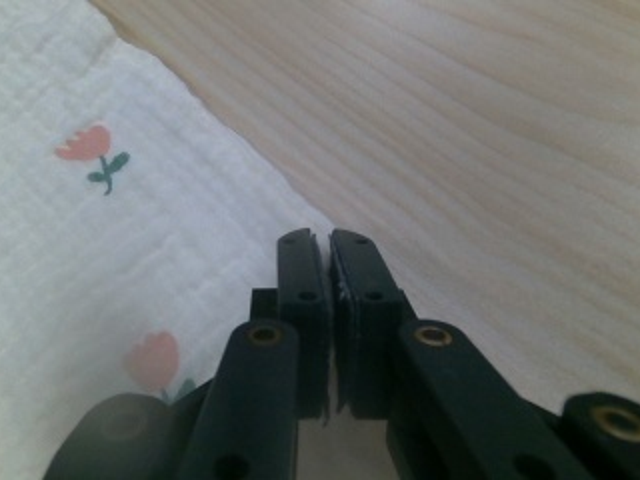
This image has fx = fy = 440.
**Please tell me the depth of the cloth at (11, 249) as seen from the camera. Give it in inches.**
4.8 in

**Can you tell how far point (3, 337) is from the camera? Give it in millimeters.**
111 mm

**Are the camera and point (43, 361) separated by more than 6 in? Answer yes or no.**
No

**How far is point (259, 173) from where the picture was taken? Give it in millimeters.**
129 mm

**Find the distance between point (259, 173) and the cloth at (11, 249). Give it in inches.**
3.1 in

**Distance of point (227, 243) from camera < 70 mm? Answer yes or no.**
No

